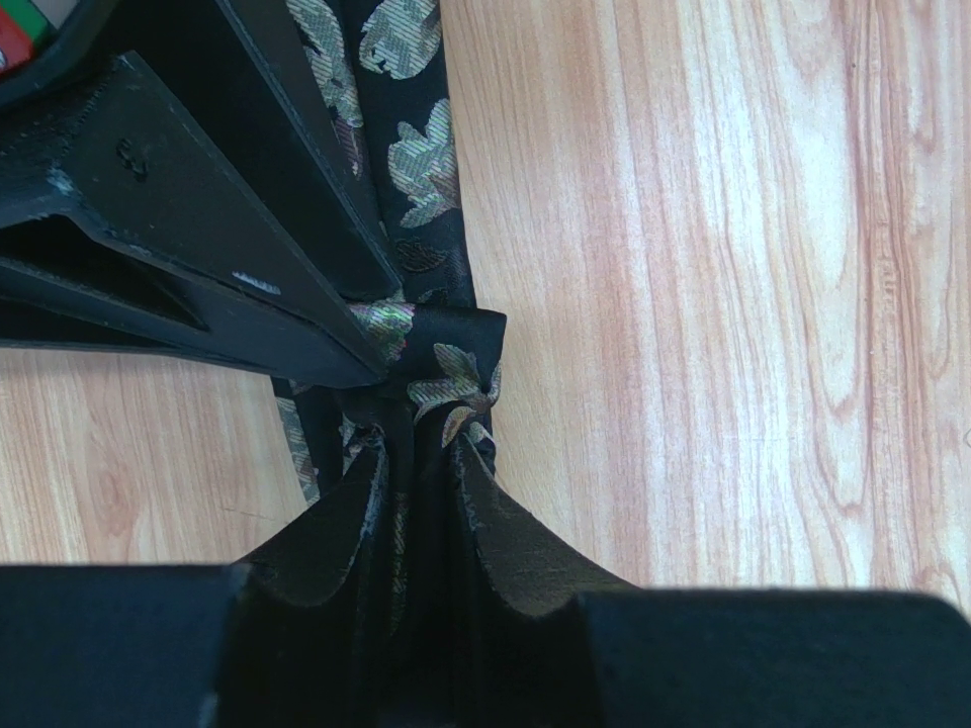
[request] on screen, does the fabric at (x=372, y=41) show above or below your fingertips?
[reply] above
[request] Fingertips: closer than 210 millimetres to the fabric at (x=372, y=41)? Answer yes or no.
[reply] yes
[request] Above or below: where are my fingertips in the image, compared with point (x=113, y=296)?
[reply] below
